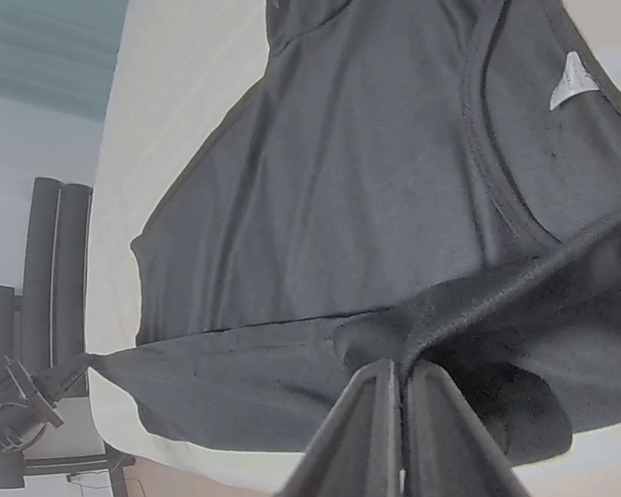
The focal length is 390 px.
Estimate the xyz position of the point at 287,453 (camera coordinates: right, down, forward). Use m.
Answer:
(-0.021, 0.154, 0.294)

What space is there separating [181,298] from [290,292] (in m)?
0.212

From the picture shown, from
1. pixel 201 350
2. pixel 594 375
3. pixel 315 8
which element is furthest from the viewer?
pixel 201 350

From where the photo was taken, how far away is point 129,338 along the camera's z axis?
638 millimetres

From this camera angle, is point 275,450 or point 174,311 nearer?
point 275,450

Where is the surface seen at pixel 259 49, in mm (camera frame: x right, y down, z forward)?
(-59, -203, 382)

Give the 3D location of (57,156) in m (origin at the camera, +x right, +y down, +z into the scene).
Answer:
(-1.582, -0.488, 2.250)

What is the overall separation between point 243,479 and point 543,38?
0.433 metres

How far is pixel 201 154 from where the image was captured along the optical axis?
17.53 inches

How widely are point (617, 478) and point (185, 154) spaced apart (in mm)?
523

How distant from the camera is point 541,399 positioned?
14.9cm

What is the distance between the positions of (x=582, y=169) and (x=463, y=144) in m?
0.064

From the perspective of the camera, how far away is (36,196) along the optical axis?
2.056 m

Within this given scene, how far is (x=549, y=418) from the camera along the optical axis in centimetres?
14.6

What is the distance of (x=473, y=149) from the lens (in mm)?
183

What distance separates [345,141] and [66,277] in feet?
7.371

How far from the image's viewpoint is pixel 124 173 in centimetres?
75.6

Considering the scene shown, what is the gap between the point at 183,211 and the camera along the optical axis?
478mm

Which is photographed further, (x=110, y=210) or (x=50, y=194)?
(x=50, y=194)

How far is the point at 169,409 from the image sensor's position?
1.277 feet

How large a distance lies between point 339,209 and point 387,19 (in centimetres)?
13.5

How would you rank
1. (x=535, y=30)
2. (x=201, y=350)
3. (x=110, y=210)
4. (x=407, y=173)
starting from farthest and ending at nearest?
(x=110, y=210)
(x=201, y=350)
(x=407, y=173)
(x=535, y=30)

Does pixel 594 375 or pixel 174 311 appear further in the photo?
pixel 174 311
